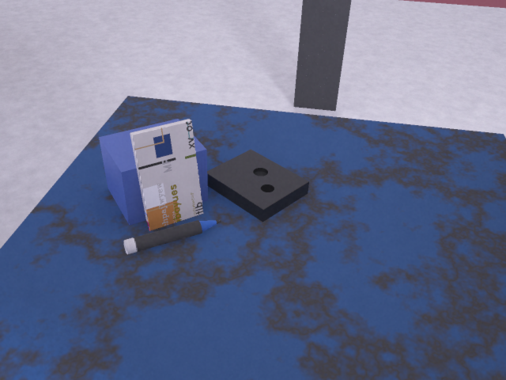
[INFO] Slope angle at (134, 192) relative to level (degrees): 90
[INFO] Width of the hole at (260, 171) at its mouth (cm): 2.0
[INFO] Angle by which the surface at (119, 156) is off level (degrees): 0
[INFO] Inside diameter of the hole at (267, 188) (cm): 1.8
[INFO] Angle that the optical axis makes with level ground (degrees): 36
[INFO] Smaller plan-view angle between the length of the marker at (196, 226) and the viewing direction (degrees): 63
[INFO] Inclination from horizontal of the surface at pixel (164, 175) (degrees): 79
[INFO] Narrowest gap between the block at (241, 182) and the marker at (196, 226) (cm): 4.3
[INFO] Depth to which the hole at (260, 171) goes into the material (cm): 0.6
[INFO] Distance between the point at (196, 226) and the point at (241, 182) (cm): 9.8
